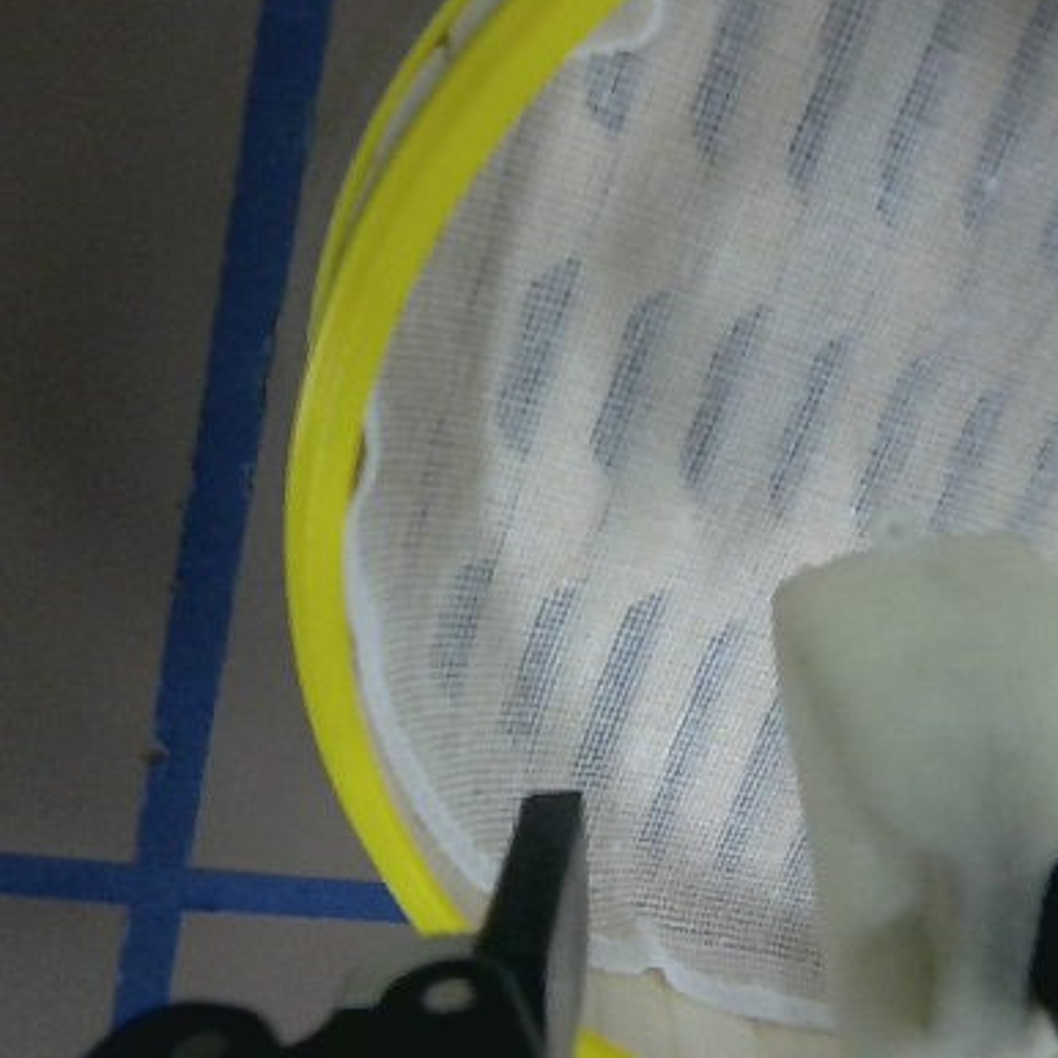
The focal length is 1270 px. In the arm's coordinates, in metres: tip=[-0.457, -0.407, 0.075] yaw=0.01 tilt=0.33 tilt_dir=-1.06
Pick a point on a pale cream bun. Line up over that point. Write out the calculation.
Pale cream bun: pixel (944, 741)
Spot straight below the gripper: (801, 859)
Gap right in the picture ≈ 0.013 m
Gap up in the picture ≈ 0.024 m
Picture right, in the arm's axes = (cos(yaw), sin(yaw)) = (cos(0.01), sin(0.01)) = (1.000, 0.010)
Picture up, in the arm's axes = (-sin(yaw), cos(yaw)) = (-0.010, 1.000)
Move = gap right × picture right + gap up × picture up = 0.013 × (1.000, 0.010) + 0.024 × (-0.010, 1.000) = (0.013, 0.024) m
New position = tip + move = (-0.457, -0.407) + (0.013, 0.024) = (-0.444, -0.383) m
Length of the move = √(0.013² + 0.024²) = 0.027 m
Already lined up (within 0.02 m)? 0.027 ≥ 0.02, so no
